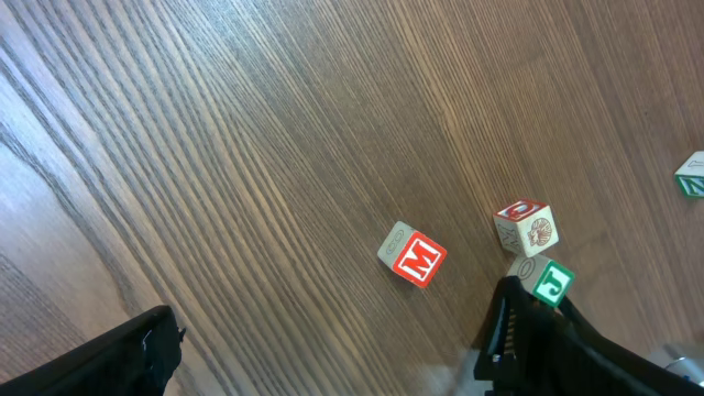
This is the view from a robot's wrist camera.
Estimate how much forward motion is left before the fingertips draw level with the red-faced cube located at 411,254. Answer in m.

0.123

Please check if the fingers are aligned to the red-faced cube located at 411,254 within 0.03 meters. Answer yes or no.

No.

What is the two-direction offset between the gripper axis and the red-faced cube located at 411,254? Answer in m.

0.039 to the right / 0.063 down

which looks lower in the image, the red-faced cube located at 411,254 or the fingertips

The fingertips.

